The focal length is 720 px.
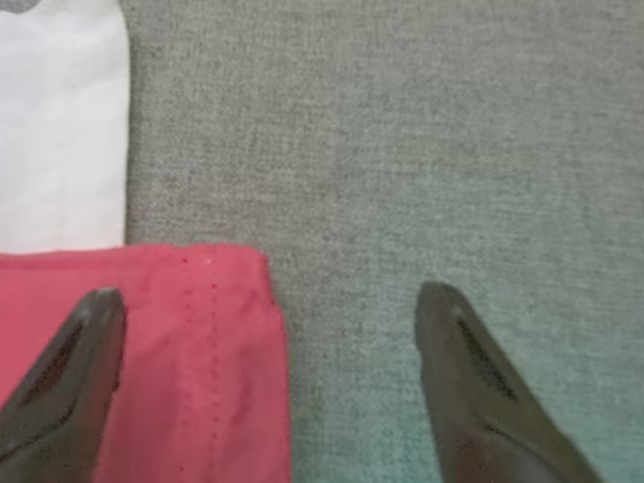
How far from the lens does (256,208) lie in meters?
0.138

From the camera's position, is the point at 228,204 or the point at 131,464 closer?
the point at 131,464

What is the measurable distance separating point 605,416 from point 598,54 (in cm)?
8.1

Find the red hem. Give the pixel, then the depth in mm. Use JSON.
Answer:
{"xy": [228, 370], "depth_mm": 114}

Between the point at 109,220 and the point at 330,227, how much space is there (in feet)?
0.137

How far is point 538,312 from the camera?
133 millimetres

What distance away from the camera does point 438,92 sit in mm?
155

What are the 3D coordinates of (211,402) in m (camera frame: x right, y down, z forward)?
(-0.018, 0.025, 0.112)

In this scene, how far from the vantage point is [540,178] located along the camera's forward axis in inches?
5.74

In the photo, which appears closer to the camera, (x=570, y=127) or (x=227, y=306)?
(x=227, y=306)

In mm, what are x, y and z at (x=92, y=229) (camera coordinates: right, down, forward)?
(-43, -2, 131)

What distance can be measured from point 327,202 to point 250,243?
0.017 metres

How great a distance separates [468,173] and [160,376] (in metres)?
0.073

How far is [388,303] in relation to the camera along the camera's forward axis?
131 millimetres

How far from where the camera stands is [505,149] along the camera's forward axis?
0.488 ft

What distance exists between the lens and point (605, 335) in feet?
0.432

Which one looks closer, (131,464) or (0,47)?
(131,464)

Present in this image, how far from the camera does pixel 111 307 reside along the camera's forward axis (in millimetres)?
100
